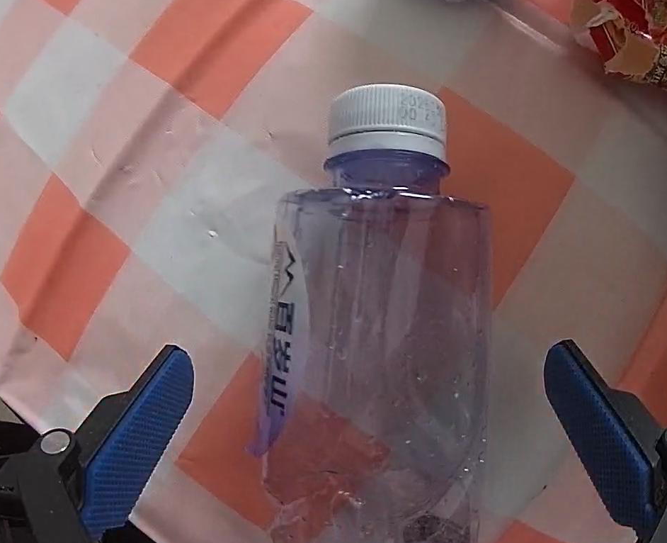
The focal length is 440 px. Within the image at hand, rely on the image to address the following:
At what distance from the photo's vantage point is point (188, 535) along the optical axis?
0.143 metres

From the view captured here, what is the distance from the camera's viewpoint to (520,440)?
13.5cm

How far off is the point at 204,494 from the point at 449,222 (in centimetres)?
12.9

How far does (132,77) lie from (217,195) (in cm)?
6.6

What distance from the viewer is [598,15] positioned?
106 millimetres

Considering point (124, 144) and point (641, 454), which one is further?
point (124, 144)

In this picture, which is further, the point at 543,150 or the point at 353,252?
the point at 543,150

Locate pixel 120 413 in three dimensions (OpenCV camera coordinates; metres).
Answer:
(-0.047, 0.032, 0.084)

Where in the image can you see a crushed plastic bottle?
[378, 369]

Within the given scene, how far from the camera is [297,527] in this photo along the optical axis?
0.100 metres

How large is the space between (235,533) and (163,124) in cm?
15.5

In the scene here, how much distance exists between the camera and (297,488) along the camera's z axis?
0.099 m

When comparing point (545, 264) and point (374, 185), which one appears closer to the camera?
point (374, 185)

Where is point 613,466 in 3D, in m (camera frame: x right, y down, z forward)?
(0.055, 0.041, 0.068)

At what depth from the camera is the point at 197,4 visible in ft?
0.490

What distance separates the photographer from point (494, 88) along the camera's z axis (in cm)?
13.9

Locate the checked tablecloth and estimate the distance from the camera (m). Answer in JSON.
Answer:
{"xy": [208, 57], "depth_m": 0.148}

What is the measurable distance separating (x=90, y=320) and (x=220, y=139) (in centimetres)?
8.5

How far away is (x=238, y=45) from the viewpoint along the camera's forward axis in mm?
147
